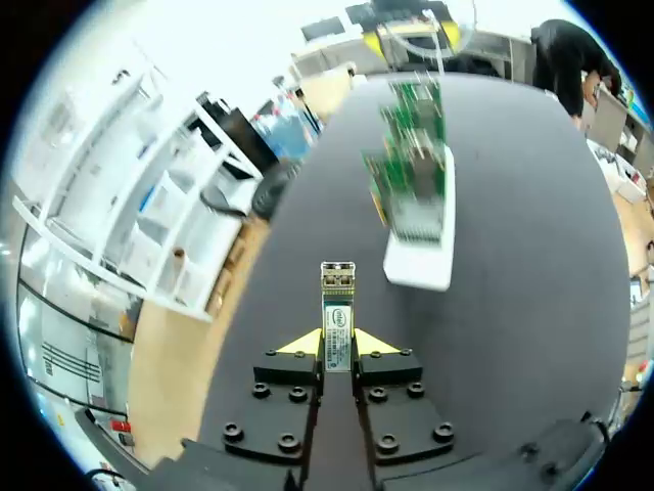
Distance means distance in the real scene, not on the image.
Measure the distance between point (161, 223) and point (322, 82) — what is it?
1317 mm

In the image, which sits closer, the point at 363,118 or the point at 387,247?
the point at 387,247

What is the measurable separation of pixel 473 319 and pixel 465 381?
0.232ft

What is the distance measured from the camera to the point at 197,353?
122.6cm

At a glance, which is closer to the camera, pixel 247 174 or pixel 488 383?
pixel 488 383

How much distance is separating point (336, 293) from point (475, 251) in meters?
0.214

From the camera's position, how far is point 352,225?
31.6cm

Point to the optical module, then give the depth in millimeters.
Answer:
(337, 325), 103 millimeters

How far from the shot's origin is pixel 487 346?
6.97 inches

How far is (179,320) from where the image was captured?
145.5 cm

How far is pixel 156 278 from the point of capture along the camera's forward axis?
3.085 feet

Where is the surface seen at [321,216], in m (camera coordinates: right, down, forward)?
(-0.026, -0.055, 0.347)

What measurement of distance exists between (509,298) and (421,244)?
13.0 cm

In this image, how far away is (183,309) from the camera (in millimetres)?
1106

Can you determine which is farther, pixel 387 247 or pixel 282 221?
pixel 282 221

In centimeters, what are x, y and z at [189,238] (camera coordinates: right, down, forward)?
(-117.9, -9.1, 142.7)

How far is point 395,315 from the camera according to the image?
237 mm

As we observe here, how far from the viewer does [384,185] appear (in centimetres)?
16.6
